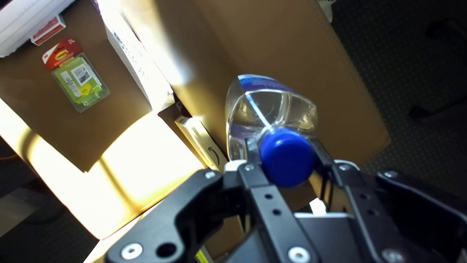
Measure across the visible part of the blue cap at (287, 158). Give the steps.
Actual size: about 3.3 cm
Opposite edges: (272, 132), (301, 182)
Size in pixels = sqrt((301 - 272)^2 + (182 - 132)^2) = 58 px
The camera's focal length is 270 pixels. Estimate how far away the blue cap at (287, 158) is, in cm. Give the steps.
Depth = focal length * actual size / size in pixels = 270 * 3.3 / 58 = 15.4 cm
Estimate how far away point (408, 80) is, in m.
1.121
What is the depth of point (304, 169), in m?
0.148
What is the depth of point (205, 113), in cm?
49.8
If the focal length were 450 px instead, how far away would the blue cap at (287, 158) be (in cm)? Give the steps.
Depth = focal length * actual size / size in pixels = 450 * 3.3 / 58 = 25.6 cm
